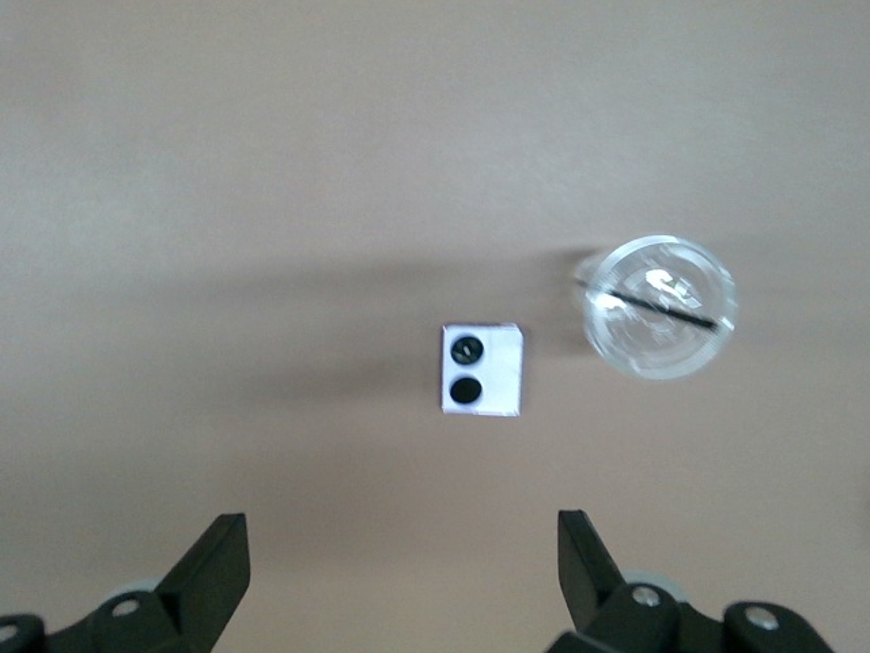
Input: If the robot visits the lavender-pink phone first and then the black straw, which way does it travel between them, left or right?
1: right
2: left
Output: 1
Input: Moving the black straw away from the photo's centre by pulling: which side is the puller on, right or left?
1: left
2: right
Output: 2
